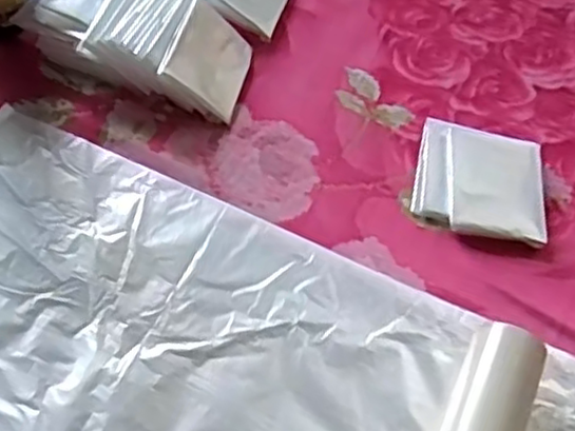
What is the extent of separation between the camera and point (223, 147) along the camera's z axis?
518 mm

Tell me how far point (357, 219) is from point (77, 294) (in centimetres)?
19.0

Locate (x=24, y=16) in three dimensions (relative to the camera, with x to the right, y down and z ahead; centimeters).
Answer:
(-20.0, -15.2, 53.8)

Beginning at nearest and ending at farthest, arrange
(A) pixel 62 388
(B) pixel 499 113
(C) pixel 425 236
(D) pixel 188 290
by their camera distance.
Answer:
1. (A) pixel 62 388
2. (D) pixel 188 290
3. (C) pixel 425 236
4. (B) pixel 499 113

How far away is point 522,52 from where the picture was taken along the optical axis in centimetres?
61.1

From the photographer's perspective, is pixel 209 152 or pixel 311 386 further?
pixel 209 152

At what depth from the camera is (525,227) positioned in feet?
1.643

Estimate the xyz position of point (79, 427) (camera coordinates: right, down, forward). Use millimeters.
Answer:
(-112, 114, 390)

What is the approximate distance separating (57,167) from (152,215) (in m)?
0.077

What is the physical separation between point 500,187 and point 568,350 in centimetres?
11.2

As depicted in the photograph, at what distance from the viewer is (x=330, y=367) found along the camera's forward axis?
42.9 centimetres

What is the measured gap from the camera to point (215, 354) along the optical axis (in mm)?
423

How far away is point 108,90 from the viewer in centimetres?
53.4

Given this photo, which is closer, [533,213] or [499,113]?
[533,213]

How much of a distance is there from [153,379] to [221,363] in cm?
4.0

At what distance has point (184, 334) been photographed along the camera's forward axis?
0.428 meters

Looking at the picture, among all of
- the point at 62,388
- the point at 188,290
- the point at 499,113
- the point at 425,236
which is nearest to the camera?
the point at 62,388

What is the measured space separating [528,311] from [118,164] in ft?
0.910

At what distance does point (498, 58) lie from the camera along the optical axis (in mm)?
602

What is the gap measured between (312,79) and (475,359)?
0.249 meters

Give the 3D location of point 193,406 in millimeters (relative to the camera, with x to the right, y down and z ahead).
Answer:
(-52, 105, 405)

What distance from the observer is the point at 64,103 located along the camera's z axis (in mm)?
528

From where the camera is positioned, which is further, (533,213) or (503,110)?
(503,110)
